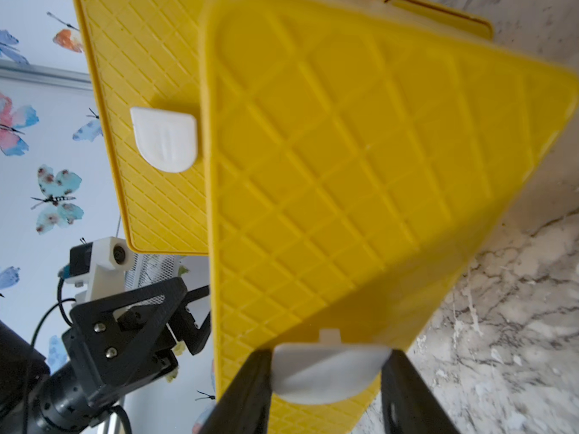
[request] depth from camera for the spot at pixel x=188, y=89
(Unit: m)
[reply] about 0.170 m
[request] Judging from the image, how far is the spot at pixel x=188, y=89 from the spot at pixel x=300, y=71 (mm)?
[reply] about 147 mm
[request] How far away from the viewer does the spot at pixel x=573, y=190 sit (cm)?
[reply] about 11.1 cm
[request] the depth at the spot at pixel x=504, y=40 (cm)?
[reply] about 15.1 cm
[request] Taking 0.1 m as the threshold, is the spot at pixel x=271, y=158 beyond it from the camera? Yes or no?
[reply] no
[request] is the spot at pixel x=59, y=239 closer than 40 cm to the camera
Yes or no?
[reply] no
